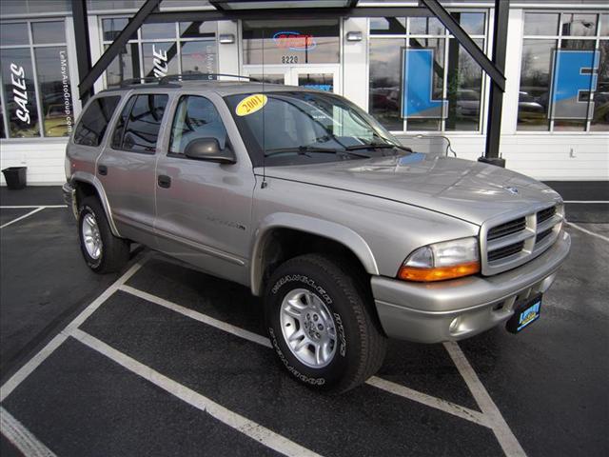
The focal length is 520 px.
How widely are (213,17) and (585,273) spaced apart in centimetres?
747

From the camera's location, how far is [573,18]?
11648 mm

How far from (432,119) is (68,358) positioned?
10.2m

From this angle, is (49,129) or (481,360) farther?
(49,129)

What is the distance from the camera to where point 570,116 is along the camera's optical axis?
12102mm

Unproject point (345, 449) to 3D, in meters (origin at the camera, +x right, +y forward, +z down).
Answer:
(0.22, 2.78, 1.18)

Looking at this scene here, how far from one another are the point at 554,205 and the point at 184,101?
2932 millimetres

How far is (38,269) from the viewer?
597cm

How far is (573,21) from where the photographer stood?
11.7 meters

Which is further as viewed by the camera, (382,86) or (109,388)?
(382,86)

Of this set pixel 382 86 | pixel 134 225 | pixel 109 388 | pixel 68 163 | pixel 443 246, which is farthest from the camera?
pixel 382 86

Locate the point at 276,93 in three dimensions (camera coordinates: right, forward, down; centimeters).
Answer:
(-23, 416, -108)

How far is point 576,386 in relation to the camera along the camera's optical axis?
11.1 ft

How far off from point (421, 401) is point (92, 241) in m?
4.05

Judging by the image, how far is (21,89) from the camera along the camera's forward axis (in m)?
12.7

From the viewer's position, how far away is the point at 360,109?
15.9 feet

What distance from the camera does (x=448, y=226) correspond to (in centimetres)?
273

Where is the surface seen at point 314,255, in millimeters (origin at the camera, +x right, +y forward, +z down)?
(62, 3227, 169)

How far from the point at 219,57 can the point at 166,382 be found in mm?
9866

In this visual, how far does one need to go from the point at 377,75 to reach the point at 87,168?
8.14 metres

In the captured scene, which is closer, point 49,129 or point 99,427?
point 99,427

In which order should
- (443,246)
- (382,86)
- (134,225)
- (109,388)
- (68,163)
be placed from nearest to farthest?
(443,246) < (109,388) < (134,225) < (68,163) < (382,86)

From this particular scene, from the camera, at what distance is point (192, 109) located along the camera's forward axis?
13.8 ft
